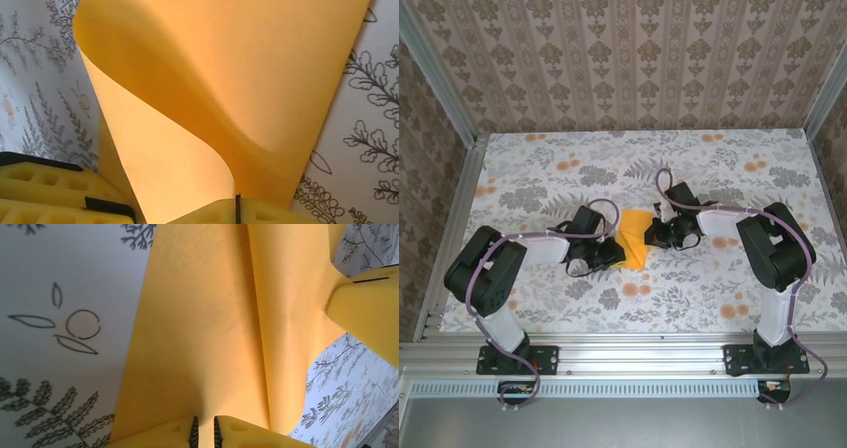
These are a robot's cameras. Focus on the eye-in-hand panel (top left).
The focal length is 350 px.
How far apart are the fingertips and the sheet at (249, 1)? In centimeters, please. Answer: 5.5cm.
